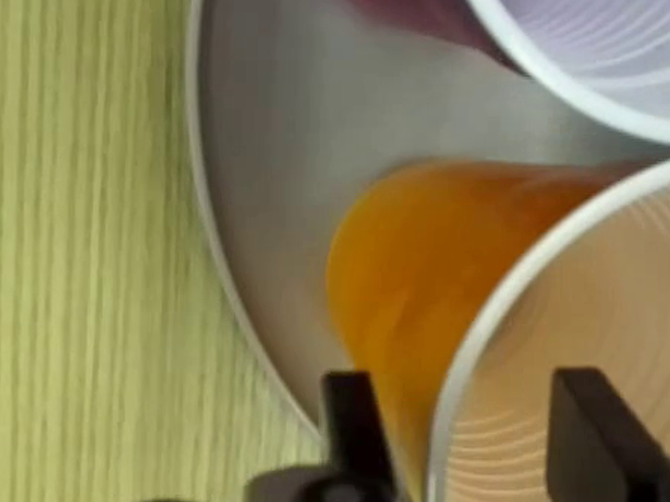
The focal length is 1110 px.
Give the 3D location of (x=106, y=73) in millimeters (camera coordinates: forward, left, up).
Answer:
(252, 52, 40)

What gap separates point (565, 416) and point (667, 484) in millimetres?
33

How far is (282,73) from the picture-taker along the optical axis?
256 mm

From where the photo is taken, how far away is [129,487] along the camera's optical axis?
27.1 centimetres

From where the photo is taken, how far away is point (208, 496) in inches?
10.89

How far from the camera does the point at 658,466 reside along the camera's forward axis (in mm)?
137

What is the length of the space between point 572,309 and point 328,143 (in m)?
0.068

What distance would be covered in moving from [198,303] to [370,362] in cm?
7.2

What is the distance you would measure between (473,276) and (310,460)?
120 millimetres

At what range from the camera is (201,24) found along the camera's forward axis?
245 mm

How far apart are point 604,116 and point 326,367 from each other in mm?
144

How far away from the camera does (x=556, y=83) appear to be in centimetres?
13.9

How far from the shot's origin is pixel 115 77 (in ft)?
0.828

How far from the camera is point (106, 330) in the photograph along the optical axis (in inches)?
10.31

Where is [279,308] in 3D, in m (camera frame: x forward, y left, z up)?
(0.268, 0.014, -0.014)

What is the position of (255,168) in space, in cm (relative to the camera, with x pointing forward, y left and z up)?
(25.8, 1.9, 1.9)

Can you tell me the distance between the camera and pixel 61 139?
25.2cm

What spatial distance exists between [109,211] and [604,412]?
141 mm
